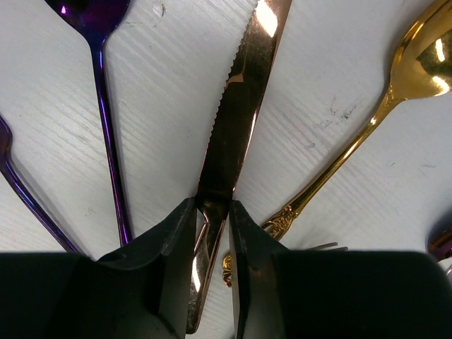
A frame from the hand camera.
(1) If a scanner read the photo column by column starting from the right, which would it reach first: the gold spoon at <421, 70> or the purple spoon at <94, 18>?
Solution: the gold spoon
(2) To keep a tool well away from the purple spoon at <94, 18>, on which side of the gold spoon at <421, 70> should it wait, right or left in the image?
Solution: right
